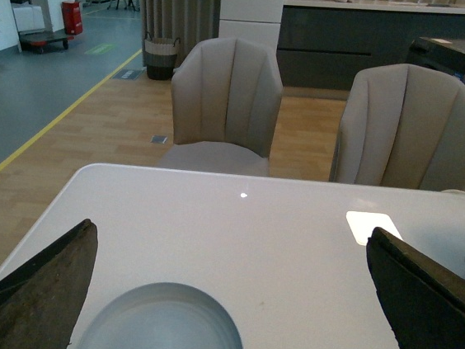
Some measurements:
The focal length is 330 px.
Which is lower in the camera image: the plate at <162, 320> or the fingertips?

In the camera image, the plate at <162, 320> appears lower than the fingertips.

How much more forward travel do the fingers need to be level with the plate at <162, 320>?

Something like 20.4 cm.

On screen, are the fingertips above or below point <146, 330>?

The fingertips appear above point <146, 330> in the photo.

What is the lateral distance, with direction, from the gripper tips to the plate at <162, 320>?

Should be 6.1 cm to the left.

